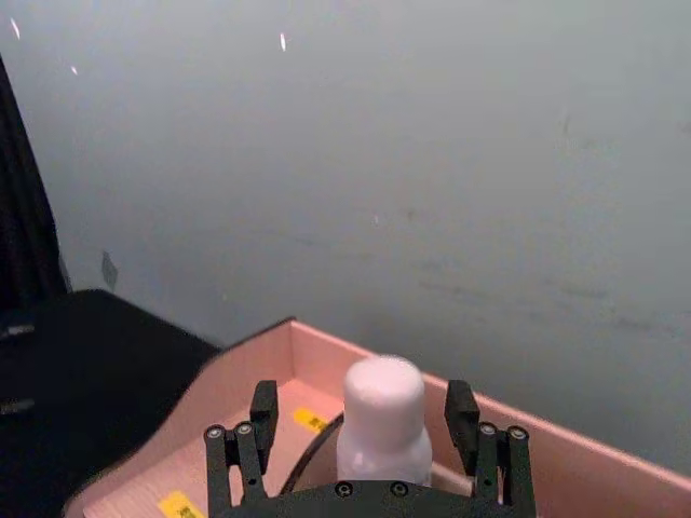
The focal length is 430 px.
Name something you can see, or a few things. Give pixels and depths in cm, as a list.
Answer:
- cleanser (380, 420): 17.3 cm

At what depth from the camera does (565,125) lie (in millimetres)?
260

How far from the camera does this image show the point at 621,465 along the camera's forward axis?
0.20 meters

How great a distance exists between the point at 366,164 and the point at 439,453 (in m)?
0.23

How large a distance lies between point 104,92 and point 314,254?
41.8cm

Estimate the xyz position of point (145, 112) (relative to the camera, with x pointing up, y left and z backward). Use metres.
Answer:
(0.189, 0.255, -0.544)

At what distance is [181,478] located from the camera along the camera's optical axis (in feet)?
0.88

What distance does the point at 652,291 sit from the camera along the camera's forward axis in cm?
25.6

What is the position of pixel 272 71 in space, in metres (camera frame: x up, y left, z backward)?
(0.173, 0.065, -0.391)

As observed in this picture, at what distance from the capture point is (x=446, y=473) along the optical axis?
0.708 ft

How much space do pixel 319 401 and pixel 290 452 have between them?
2.18 inches

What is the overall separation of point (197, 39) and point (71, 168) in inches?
17.61

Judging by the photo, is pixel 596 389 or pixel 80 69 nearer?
pixel 596 389

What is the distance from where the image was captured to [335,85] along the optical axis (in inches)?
13.96

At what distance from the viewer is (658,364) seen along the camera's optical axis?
0.870ft

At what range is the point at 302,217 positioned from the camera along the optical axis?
0.42 meters

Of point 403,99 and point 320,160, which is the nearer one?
point 403,99

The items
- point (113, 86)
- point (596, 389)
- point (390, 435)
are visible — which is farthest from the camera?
point (113, 86)
